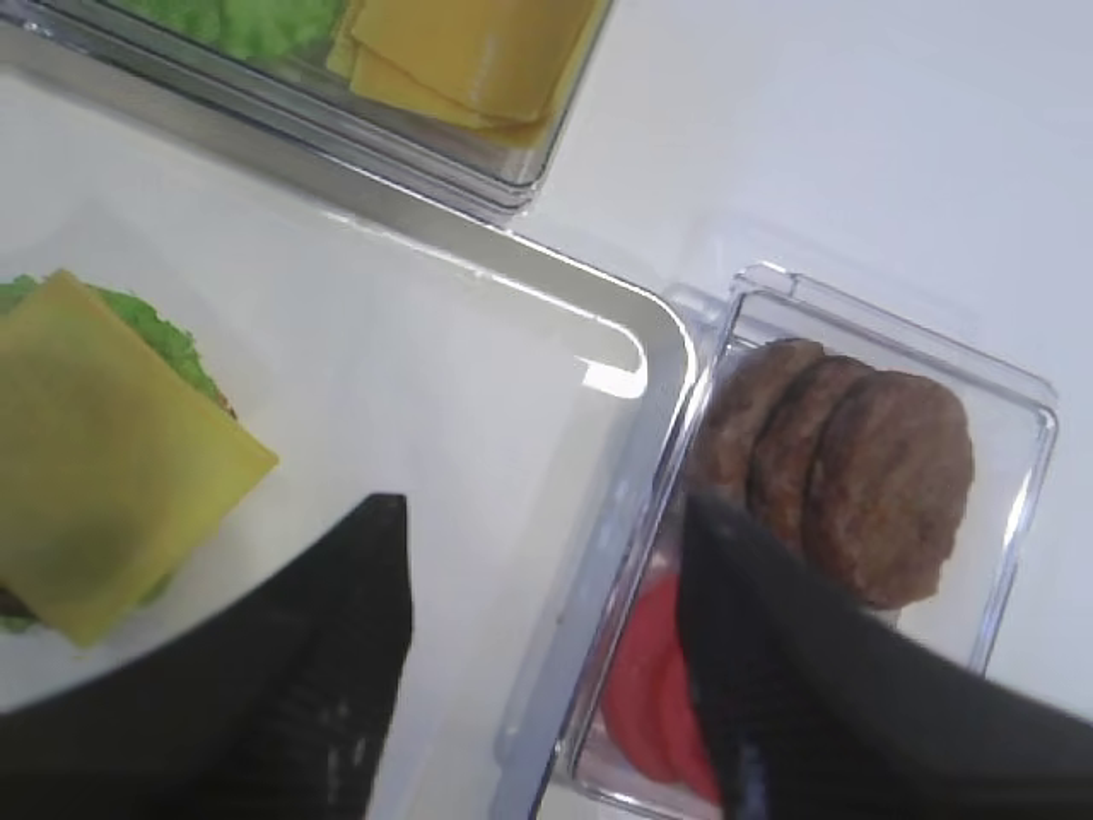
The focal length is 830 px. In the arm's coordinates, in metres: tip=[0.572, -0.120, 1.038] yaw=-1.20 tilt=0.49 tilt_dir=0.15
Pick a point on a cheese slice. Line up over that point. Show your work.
Cheese slice: pixel (123, 468)
Spot straight below the gripper: (484, 519)
Offset right in the picture ≈ -0.115 m
Offset up in the picture ≈ 0.020 m
Picture right, in the arm's axes = (cos(yaw), sin(yaw)) = (cos(-1.20), sin(-1.20)) = (0.362, -0.932)
Picture up, in the arm's axes = (-sin(yaw), cos(yaw)) = (0.932, 0.362)
Move = offset right × picture right + offset up × picture up = -0.115 × (0.362, -0.932) + 0.020 × (0.932, 0.362) = (-0.023, 0.114) m
New position = tip + move = (0.572, -0.120) + (-0.023, 0.114) = (0.549, -0.006) m
Distance to move = √((-0.023)² + 0.114²) = 0.116 m
Already lined up (within 0.02 m)? 0.116 ≥ 0.02, so no
